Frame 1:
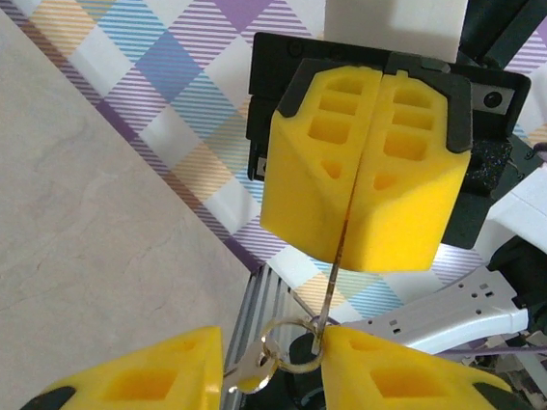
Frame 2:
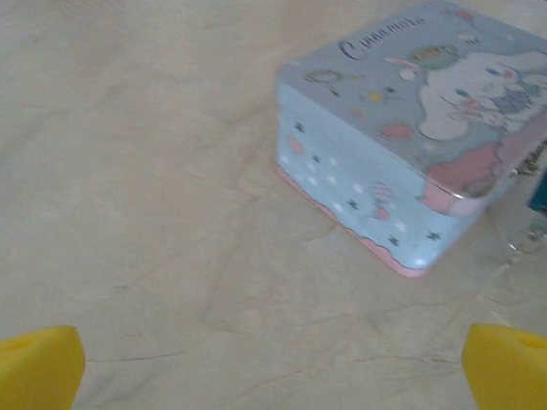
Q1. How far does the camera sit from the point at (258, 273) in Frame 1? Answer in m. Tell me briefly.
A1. Roughly 0.756m.

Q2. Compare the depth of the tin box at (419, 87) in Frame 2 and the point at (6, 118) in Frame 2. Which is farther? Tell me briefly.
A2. Looks like the point at (6, 118) in Frame 2.

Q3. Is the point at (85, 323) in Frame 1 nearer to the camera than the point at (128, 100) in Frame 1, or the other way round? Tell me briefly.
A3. That's the point at (85, 323) in Frame 1.

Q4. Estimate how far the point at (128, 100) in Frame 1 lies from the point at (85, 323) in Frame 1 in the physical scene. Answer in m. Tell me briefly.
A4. They're about 0.450m apart.

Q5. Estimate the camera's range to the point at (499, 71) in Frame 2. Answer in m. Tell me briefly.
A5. Roughly 0.222m from the viewpoint.

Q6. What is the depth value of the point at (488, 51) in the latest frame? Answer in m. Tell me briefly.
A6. 0.237m.

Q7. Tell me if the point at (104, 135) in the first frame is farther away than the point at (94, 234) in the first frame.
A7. yes

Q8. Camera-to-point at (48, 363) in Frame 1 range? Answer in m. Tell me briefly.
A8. The camera is 0.322m from the point at (48, 363) in Frame 1.

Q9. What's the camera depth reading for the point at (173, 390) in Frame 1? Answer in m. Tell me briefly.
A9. Estimated at 0.063m.

